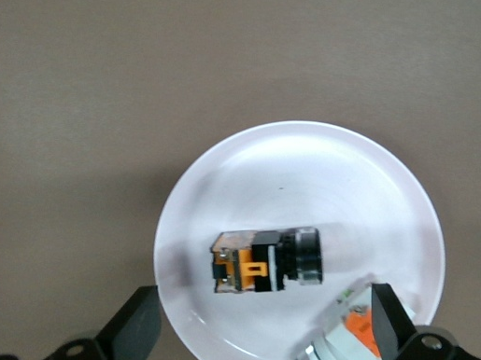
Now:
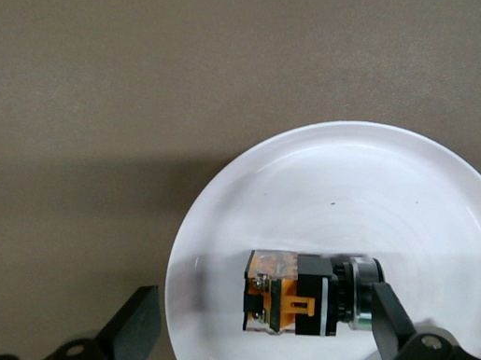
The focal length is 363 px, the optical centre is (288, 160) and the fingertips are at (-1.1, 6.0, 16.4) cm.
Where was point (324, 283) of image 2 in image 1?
[270, 249]
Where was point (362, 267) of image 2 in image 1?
[304, 235]
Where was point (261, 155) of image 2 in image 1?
[218, 155]
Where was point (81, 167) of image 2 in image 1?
[81, 181]
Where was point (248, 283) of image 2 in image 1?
[215, 256]
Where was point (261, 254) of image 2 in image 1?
[228, 234]
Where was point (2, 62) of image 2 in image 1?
[8, 106]
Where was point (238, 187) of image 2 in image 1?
[203, 183]
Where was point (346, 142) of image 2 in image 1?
[284, 137]
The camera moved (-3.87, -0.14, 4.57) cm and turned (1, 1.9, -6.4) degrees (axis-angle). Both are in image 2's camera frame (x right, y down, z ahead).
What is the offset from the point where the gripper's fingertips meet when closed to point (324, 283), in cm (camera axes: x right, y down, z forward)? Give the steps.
Match in image 1: (270, 249)
Lens distortion: small
With the camera's turn undone = (270, 249) rotated by (-1, -1.9, 6.4) degrees = (248, 253)
Disparity in x = 248 − 324 = -76 px
Pixels from centre = 248 − 288 = -40 px
Depth = (focal length × move right − pixels from centre × move ahead) / disparity = (363 × (-3.87) − (-40) × 4.57) / (-76) = (-1404.81 − (-182.8)) / (-76) = -1222.01 / (-76) = 16.1 cm
Right of the camera = (x − centre x) × depth / focal length = (324 − 288) × 16.1 / 363 = 1.6 cm
Down from the camera = (y − centre y) × depth / focal length = (283 − 160) × 16.1 / 363 = 5.5 cm
Offset = (right, down, depth) − fingertips = (1.6, 5.5, 16.1) − (-1.1, 6.0, 16.4) = (2.7, -0.5, -0.3) cm
Between the fingers? maybe
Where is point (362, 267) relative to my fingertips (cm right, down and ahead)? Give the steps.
Match in image 1: (304, 235)
Lens distortion: small
With the camera's turn undone = (304, 235) rotated by (-1, -1.9, 6.4) degrees = (283, 242)
Disparity in x = 283 − 362 = -79 px
Pixels from centre = 283 − 288 = -5 px
Depth = (focal length × move right − pixels from centre × move ahead) / disparity = (363 × (-3.87) − (-5) × 4.57) / (-79) = (-1404.81 − (-22.85)) / (-79) = -1381.96 / (-79) = 17.5 cm
Right of the camera = (x − centre x) × depth / focal length = (362 − 288) × 17.5 / 363 = 3.6 cm
Down from the camera = (y − centre y) × depth / focal length = (267 − 160) × 17.5 / 363 = 5.2 cm
Offset = (right, down, depth) − fingertips = (3.6, 5.2, 17.5) − (-1.1, 6.0, 16.4) = (4.7, -0.8, 1.1) cm
Between the fingers? maybe
